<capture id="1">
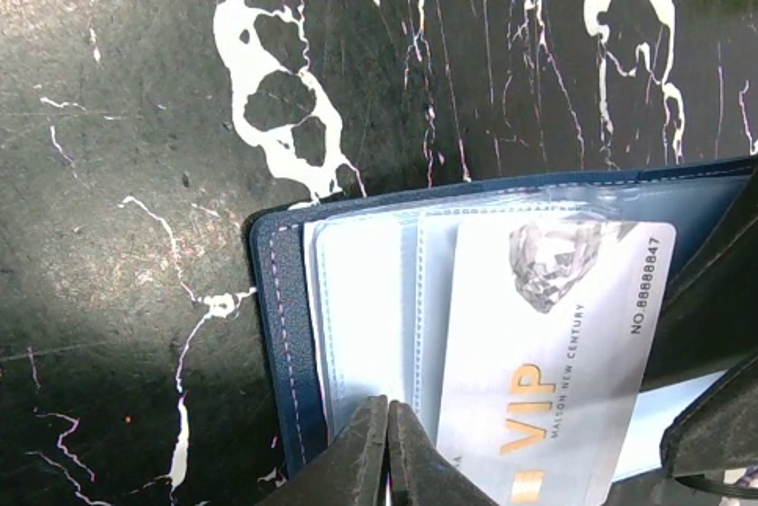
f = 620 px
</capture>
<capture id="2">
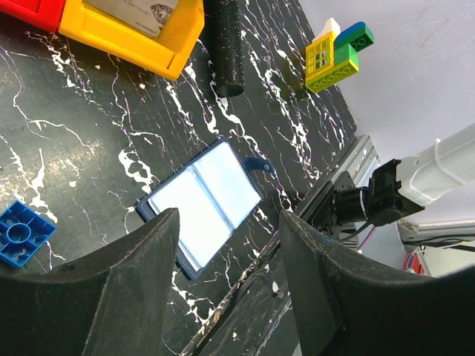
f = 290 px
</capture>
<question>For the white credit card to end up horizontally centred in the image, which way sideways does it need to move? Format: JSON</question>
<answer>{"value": "right"}</answer>
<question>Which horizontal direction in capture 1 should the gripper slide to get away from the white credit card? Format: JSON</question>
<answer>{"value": "left"}</answer>
